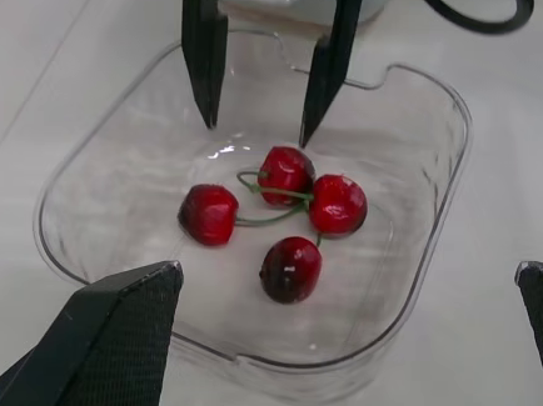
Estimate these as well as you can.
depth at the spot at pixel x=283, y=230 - 26.6 cm
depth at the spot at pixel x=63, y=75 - 35.5 cm
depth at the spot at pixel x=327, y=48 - 21.8 cm
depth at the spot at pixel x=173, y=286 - 9.6 cm
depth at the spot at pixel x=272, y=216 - 27.1 cm
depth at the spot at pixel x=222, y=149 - 29.8 cm
